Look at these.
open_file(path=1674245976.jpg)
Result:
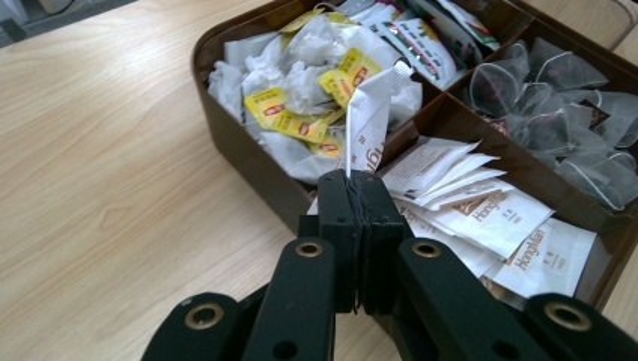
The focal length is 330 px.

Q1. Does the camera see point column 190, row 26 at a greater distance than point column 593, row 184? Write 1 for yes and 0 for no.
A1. 1

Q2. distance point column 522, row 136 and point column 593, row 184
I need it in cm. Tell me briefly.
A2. About 4.9cm.

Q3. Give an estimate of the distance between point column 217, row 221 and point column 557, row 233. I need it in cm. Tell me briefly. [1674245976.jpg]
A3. Best guess: 20.9cm.

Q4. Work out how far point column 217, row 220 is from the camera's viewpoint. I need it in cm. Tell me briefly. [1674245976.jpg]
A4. 21.1cm.

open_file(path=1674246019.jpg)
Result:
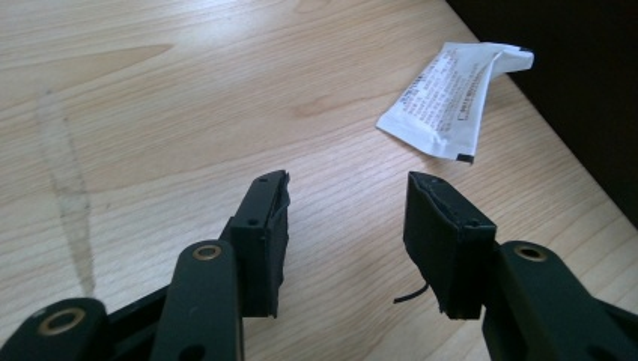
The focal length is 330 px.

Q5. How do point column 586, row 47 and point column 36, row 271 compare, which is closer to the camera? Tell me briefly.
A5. Point column 36, row 271, by the look of it.

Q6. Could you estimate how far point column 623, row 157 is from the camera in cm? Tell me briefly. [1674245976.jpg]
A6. Roughly 21.4cm from the viewpoint.

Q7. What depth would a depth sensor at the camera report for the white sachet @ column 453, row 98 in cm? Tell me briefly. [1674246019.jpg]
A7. 15.0cm from the camera.

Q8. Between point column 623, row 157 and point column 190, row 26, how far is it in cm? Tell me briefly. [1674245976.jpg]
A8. They're about 36.2cm apart.

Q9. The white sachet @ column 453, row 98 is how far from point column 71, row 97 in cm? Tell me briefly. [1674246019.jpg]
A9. approx 16.3cm

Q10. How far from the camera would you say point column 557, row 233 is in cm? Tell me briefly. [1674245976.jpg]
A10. About 19.3cm from the camera.

